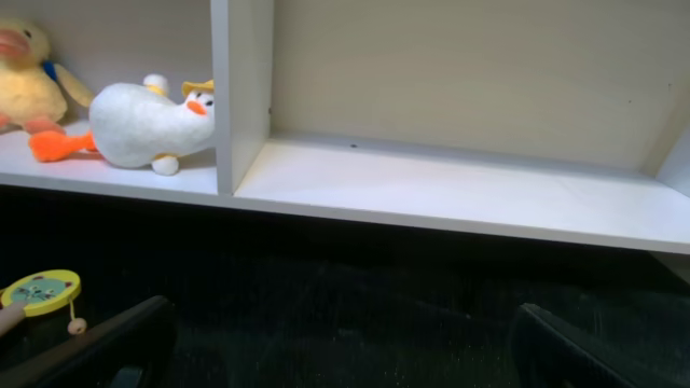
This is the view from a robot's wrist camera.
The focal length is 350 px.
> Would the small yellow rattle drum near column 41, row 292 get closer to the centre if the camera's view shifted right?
no
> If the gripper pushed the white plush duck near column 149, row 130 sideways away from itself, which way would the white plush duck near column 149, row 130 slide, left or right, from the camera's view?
left
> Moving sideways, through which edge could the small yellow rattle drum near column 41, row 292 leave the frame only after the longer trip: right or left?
right
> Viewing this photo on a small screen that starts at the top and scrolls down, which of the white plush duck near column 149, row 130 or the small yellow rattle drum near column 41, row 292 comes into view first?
the white plush duck
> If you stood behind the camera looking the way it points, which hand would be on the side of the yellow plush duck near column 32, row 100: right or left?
left
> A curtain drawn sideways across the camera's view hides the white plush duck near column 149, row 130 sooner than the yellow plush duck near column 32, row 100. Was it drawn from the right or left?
right
